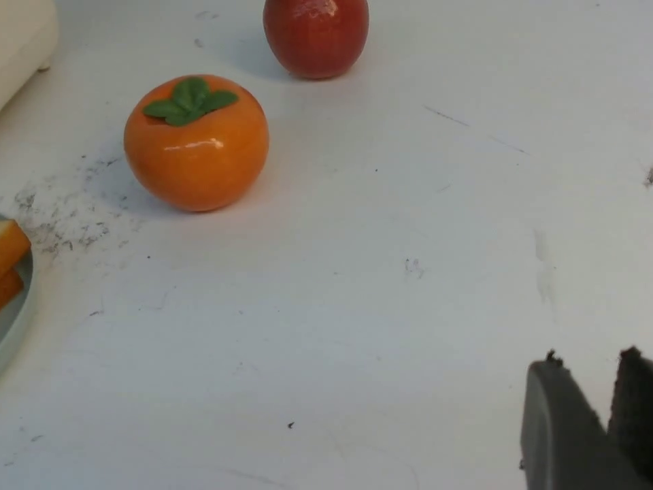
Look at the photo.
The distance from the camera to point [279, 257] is 13.2 in.
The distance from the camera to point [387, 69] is 19.1 in.
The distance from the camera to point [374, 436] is 9.7 in.
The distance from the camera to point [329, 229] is 13.7 in.
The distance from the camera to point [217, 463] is 9.7 in.
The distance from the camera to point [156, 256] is 13.7 in.
